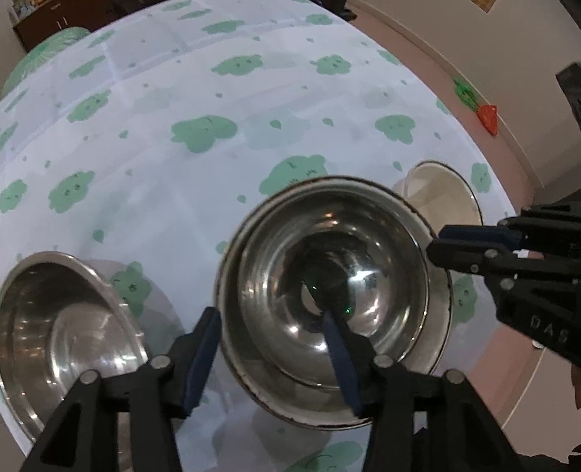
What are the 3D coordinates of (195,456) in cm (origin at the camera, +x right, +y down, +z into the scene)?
(-7.7, 18.8, 14.3)

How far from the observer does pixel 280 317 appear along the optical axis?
0.154 meters

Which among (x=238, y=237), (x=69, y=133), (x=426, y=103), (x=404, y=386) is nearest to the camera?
(x=404, y=386)

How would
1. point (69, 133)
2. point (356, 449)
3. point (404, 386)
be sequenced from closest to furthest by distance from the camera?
point (404, 386) < point (356, 449) < point (69, 133)

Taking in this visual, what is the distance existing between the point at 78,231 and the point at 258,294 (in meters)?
0.188

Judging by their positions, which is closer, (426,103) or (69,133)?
(69,133)

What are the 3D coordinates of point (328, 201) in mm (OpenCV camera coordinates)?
(25, -23, 167)

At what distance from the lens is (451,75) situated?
184.5 cm

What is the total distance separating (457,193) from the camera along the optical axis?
8.89 inches

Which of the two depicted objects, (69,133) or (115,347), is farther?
(69,133)

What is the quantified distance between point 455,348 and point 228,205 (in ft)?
0.896

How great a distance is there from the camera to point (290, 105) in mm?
260

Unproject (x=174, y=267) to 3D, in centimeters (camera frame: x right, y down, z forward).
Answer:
(-9.5, 2.5, 19.1)

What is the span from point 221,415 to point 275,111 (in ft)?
0.975

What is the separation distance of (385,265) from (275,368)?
0.343 ft

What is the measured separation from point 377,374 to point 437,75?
8.934 feet

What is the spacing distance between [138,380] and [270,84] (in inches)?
12.12

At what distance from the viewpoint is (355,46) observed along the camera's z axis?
32.8 cm

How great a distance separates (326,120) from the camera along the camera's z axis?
0.859 ft

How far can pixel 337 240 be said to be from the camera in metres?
0.173

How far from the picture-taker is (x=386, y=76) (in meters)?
0.313

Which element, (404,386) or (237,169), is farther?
(237,169)

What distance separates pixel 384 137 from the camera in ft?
0.887
